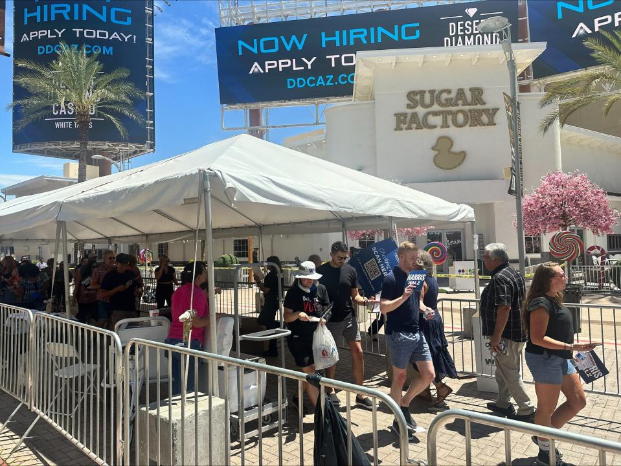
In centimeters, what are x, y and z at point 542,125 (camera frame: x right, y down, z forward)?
(908, -418, 1830)

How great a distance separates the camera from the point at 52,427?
514 cm

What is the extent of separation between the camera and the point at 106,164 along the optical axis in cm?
5662

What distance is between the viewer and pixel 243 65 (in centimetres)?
3669

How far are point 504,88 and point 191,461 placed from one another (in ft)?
88.6

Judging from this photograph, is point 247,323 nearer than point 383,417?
No

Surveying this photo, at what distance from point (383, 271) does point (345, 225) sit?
252 cm

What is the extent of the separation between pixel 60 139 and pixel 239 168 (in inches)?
1979

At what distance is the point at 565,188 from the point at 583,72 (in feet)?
57.3

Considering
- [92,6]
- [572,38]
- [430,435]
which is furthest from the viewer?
[92,6]

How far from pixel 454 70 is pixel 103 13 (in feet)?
128

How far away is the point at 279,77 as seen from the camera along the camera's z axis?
3628 centimetres

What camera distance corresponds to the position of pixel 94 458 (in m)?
3.87

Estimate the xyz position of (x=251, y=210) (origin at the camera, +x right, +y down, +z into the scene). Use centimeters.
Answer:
(-106, -42, 847)

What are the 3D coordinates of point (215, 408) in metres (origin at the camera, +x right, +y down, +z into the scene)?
(-0.71, 1.32, 3.51)

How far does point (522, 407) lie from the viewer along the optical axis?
16.3 ft

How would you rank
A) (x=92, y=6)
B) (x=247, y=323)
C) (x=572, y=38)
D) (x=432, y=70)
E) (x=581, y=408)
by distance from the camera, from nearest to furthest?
(x=581, y=408)
(x=247, y=323)
(x=432, y=70)
(x=572, y=38)
(x=92, y=6)

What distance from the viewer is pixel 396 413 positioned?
2.20 meters

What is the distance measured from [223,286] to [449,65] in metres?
17.5

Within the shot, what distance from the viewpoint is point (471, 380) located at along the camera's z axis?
6.71 metres

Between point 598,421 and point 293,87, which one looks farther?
point 293,87

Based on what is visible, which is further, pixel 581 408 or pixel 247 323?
pixel 247 323

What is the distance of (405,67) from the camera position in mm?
26406
